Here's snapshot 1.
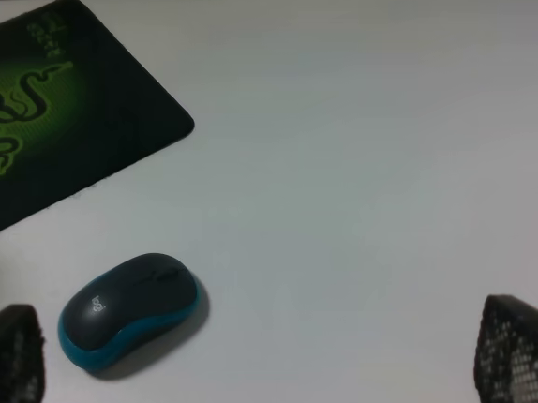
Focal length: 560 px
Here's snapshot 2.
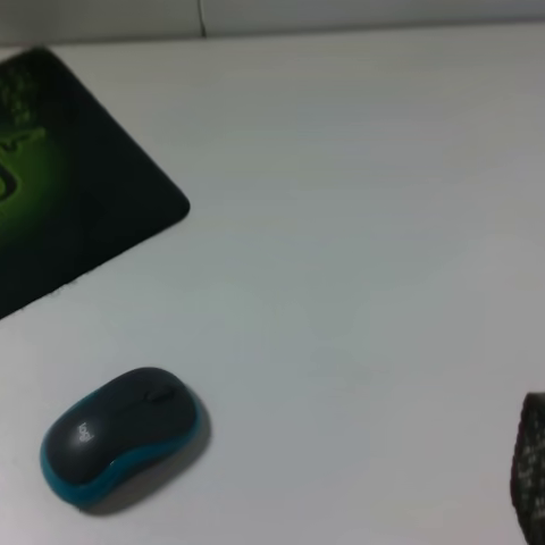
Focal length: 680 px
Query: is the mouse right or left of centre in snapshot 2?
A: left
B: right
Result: A
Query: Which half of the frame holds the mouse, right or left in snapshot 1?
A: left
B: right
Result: A
